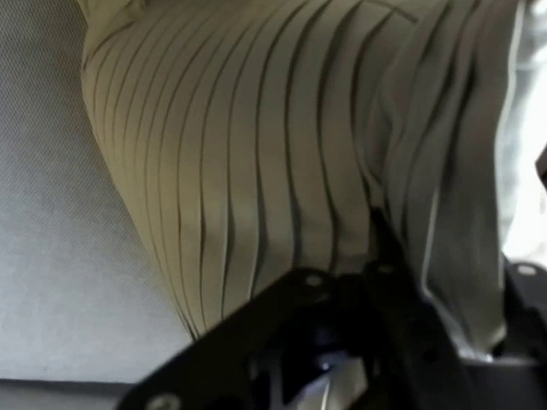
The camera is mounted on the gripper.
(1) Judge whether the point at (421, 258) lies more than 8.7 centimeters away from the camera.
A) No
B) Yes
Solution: B
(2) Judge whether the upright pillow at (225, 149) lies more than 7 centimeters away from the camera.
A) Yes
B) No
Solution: A
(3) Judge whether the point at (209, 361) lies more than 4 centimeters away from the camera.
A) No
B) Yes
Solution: B
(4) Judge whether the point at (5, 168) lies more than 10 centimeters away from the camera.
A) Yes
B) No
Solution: A
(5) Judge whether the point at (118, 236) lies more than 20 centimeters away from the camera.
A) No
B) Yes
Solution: B
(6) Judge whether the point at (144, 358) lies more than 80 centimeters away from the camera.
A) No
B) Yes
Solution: A
